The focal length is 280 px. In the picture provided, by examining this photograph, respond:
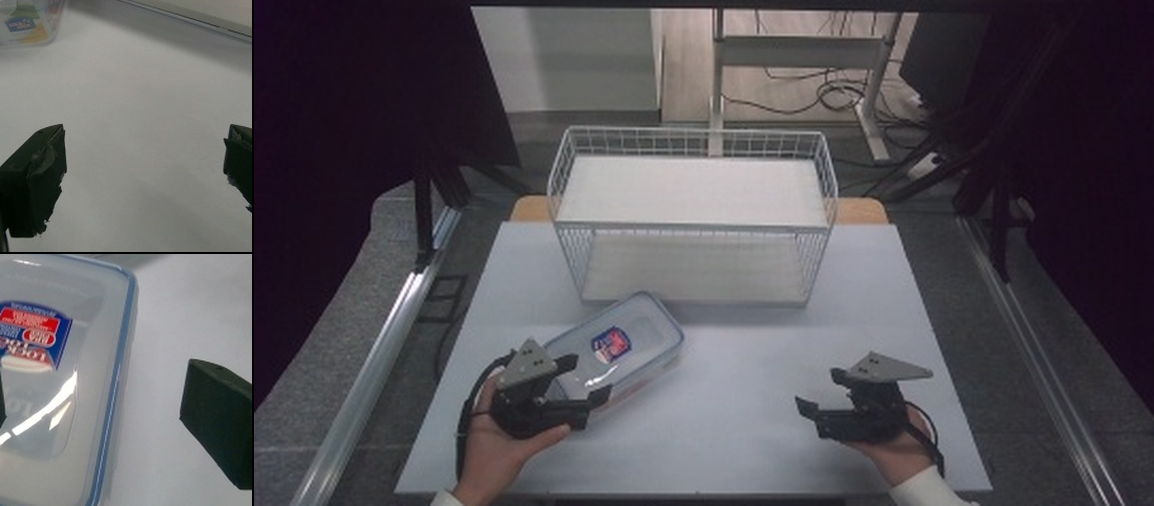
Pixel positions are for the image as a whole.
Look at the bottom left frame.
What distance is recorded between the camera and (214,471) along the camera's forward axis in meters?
0.213

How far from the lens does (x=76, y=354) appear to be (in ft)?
0.514

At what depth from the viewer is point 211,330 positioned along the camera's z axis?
1.018ft

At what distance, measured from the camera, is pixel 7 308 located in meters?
0.159

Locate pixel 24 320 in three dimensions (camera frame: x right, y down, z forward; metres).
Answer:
(-0.061, -0.036, 0.158)

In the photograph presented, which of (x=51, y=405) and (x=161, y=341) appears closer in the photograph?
(x=51, y=405)

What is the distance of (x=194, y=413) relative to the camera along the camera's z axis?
104 mm

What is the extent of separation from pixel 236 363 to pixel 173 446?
0.122 meters

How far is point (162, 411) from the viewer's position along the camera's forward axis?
0.760ft

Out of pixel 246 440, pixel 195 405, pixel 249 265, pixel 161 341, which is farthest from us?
pixel 249 265

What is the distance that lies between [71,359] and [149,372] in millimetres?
112

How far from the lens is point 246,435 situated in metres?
0.082

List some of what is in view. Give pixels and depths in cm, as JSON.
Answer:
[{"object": "container", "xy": [14, 376], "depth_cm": 13.8}]

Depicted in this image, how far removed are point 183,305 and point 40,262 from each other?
0.592 feet

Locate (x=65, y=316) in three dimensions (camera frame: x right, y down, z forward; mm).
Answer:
(-38, -40, 170)

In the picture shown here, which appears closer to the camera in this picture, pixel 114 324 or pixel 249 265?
pixel 114 324

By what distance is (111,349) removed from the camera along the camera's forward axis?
0.167 metres

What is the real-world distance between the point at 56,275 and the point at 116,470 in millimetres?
143
